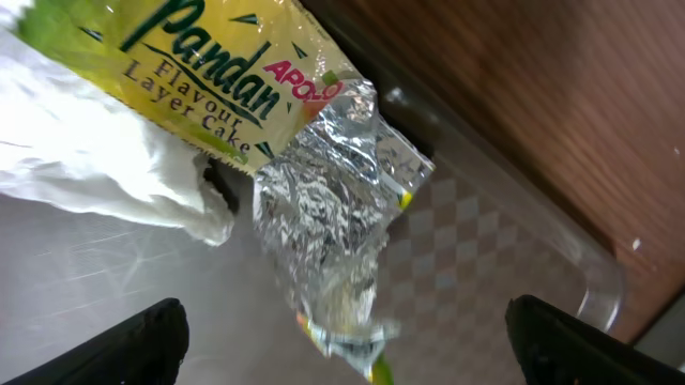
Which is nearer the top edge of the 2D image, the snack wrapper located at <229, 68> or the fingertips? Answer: the snack wrapper located at <229, 68>
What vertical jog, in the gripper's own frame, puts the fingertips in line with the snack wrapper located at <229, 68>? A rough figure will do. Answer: up 6 cm
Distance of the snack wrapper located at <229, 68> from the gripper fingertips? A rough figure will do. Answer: approximately 8 cm
